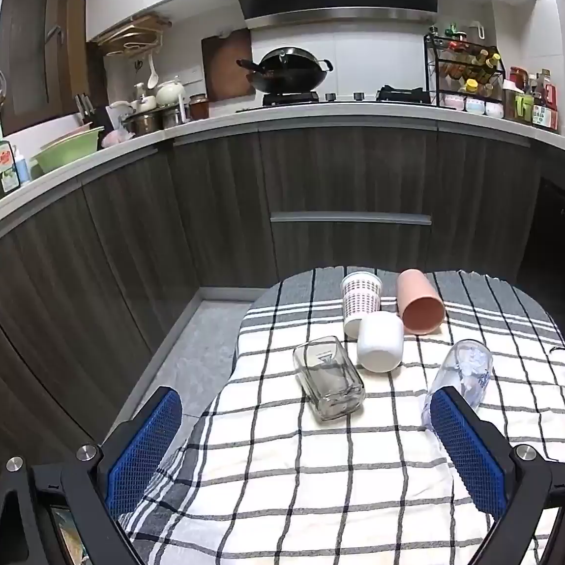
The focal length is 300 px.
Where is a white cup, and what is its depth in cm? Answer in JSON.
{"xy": [381, 332], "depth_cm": 40.1}
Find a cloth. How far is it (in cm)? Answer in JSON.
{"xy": [275, 507], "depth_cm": 27.4}
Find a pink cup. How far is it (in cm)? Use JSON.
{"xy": [422, 312], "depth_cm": 47.8}
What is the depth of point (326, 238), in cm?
113.4
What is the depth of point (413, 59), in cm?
105.2
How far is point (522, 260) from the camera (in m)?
0.987
